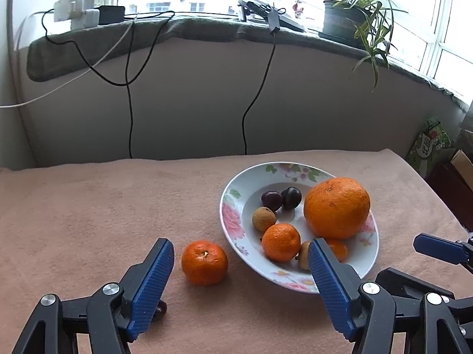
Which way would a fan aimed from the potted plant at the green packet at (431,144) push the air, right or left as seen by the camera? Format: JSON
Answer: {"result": "right"}
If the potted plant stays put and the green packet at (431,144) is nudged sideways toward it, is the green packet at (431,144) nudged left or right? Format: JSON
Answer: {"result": "left"}
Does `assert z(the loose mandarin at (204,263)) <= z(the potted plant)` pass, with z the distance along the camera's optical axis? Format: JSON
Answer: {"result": "yes"}
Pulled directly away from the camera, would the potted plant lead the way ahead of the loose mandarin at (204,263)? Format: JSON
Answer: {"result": "yes"}
